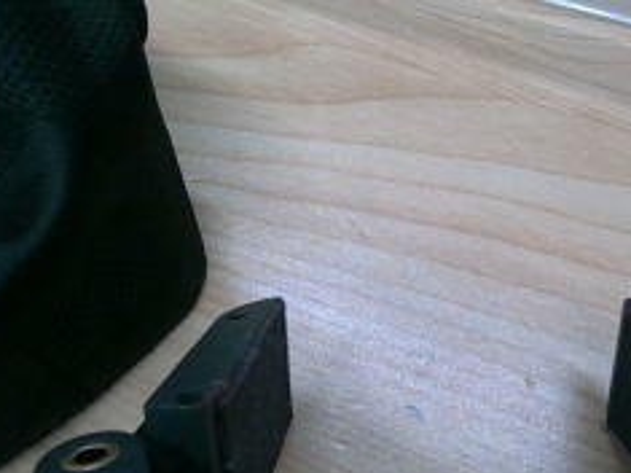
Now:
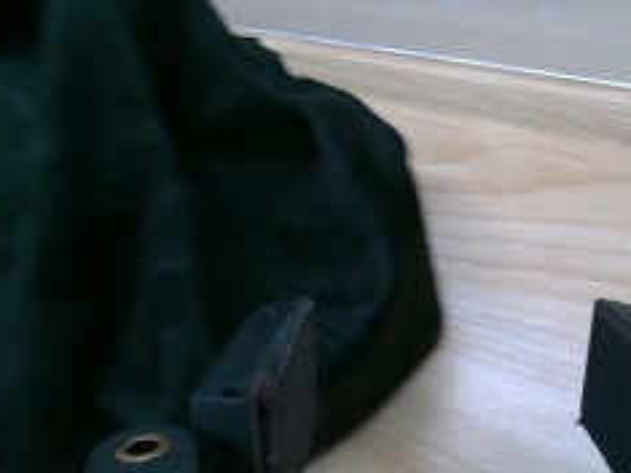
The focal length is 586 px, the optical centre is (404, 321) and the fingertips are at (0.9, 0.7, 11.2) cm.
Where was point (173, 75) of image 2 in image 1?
out of view
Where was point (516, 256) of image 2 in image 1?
[318, 187]
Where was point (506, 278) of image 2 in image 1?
[300, 215]
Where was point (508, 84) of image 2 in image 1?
out of view
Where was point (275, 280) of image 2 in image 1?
out of view
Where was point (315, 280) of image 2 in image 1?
out of view
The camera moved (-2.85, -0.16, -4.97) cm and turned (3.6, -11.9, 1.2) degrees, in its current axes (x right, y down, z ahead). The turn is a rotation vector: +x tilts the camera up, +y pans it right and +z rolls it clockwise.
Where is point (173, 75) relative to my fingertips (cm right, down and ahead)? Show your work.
Same point in image 1: out of view, so can't triangulate
Depth ~ 13.0 cm
Right of the camera = (x - centre x) * depth / focal length = (173 - 404) * 13.0 / 586 = -5.1 cm
Down from the camera = (y - centre y) * depth / focal length = (75 - 321) * 13.0 / 586 = -5.5 cm
Offset = (right, down, depth) - fingertips = (-5.1, -5.5, 13.0) - (0.9, 0.7, 11.2) = (-6.0, -6.2, 1.8) cm
Would the fingertips close on that exact spot? no
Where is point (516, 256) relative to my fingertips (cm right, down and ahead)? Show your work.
Same point in image 1: (318, 187)
Lens distortion: small
Corrected for the turn = (318, 187) rotated by (-3.6, 11.9, -1.2) degrees = (438, 227)
Disparity in x = 438 - 516 = -78 px
Pixels from centre = 438 - 404 = 34 px
Depth = (focal length * move right - pixels from centre * move ahead) / disparity = (586 * (-2.85) - 34 * (-4.97)) / (-78) = (-1670.1 - (-168.98)) / (-78) = -1501.12 / (-78) = 19.2 cm
Right of the camera = (x - centre x) * depth / focal length = (516 - 404) * 19.2 / 586 = 3.7 cm
Down from the camera = (y - centre y) * depth / focal length = (256 - 321) * 19.2 / 586 = -2.1 cm
Offset = (right, down, depth) - fingertips = (3.7, -2.1, 19.2) - (0.9, 0.7, 11.2) = (2.8, -2.8, 8.0) cm
Would the fingertips close on that exact spot? no
